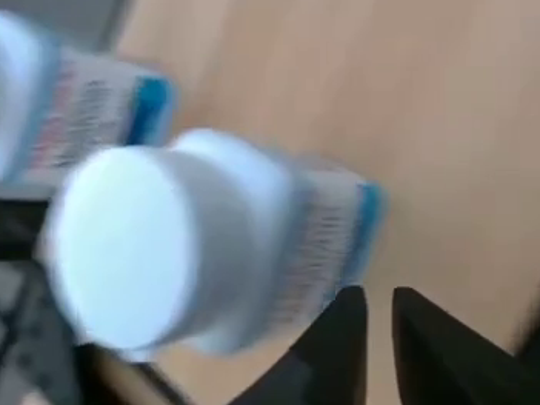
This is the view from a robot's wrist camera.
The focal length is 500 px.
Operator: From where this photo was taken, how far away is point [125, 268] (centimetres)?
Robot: 10.0
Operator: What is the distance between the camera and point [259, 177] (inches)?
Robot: 4.3
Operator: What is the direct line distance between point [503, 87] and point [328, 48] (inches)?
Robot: 2.3
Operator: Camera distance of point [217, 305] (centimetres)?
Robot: 10.2
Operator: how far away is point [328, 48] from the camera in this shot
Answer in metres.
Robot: 0.166
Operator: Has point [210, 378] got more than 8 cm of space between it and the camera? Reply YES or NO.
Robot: YES
